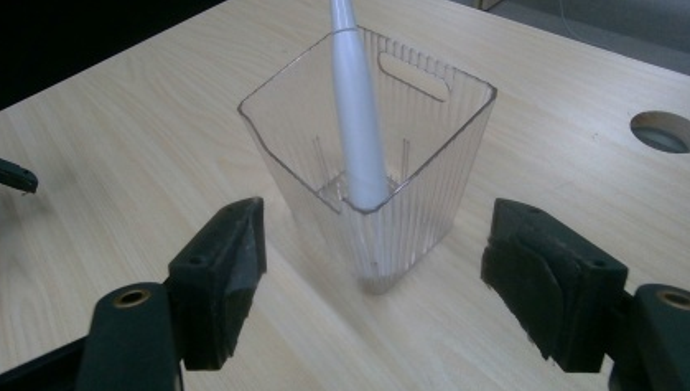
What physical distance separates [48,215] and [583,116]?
0.48 m

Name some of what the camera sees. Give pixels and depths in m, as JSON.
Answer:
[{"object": "container", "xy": [430, 183], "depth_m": 0.171}, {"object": "toothbrush", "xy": [354, 114], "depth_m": 0.211}]

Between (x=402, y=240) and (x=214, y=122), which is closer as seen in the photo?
(x=402, y=240)

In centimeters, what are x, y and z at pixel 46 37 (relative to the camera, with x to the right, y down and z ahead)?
(-39.4, -20.9, 46.8)

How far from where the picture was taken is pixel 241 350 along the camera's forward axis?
0.23 metres

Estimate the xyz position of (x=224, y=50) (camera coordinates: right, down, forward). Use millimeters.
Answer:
(-150, -181, 445)

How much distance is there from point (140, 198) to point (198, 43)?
252 mm

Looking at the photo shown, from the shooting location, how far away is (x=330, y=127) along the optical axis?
10.28 inches

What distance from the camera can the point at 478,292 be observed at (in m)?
0.23

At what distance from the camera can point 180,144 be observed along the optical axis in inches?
13.71

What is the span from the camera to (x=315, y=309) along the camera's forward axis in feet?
0.77

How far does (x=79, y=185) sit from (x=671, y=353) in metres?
0.41

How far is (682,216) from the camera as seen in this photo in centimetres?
24.4

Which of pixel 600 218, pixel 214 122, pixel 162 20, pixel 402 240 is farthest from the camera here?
pixel 162 20

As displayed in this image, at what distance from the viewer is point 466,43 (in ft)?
1.29

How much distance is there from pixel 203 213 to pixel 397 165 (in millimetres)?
162

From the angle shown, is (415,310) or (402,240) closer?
(402,240)

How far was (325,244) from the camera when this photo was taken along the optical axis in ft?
0.81
